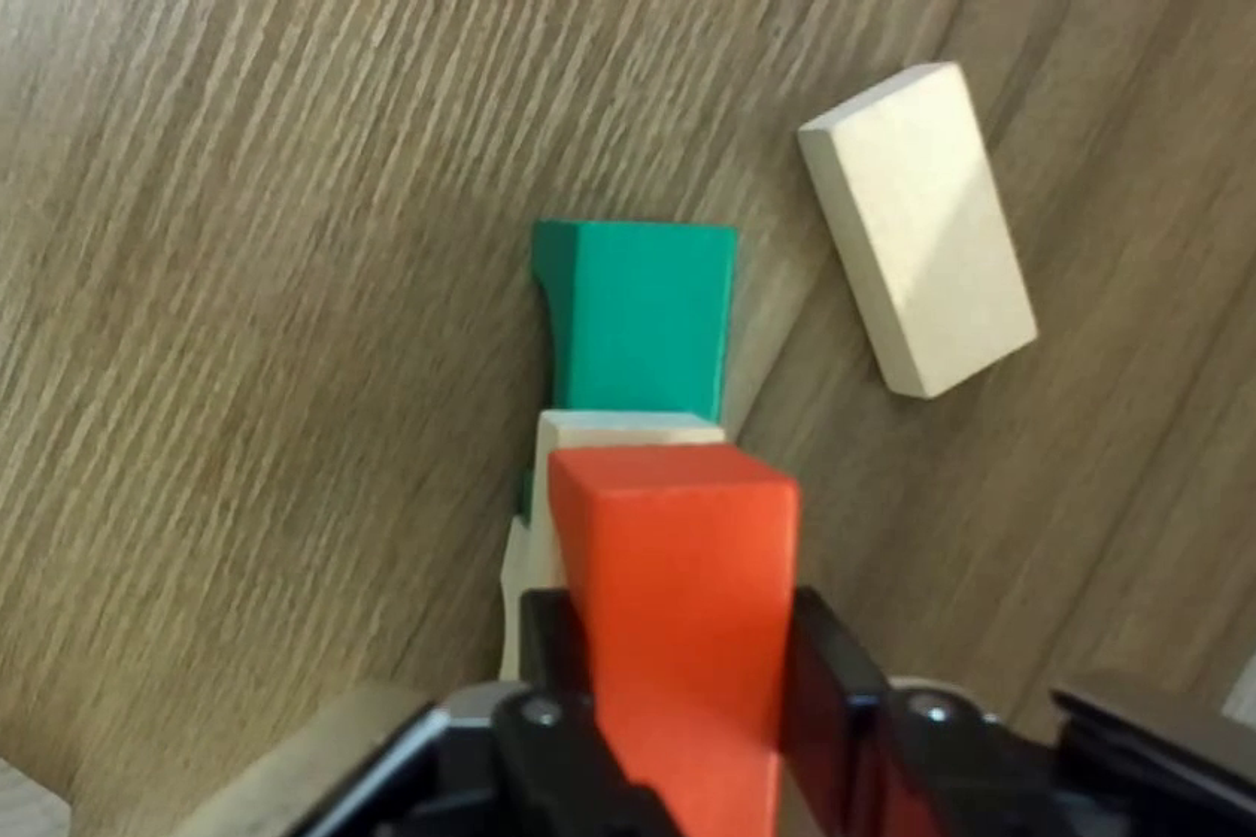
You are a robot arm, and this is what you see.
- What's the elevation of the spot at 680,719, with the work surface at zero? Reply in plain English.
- It's 0.079 m up.
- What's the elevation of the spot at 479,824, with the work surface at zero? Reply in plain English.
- Its height is 0.108 m.
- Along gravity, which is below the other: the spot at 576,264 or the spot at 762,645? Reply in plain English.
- It's the spot at 576,264.
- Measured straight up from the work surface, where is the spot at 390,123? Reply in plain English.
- It's 0.000 m up.
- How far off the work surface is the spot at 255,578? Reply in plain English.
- It's 0.000 m up.
